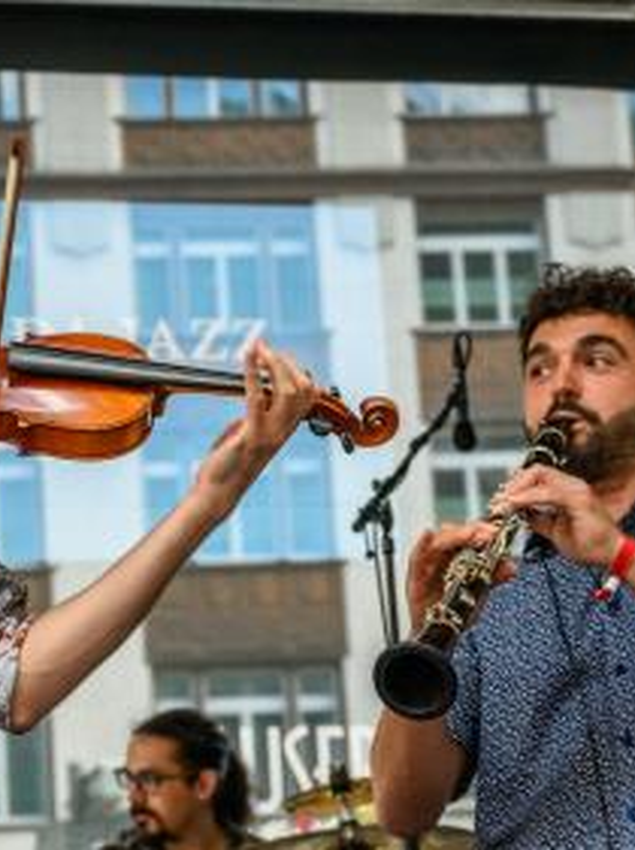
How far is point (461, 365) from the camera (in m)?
5.268
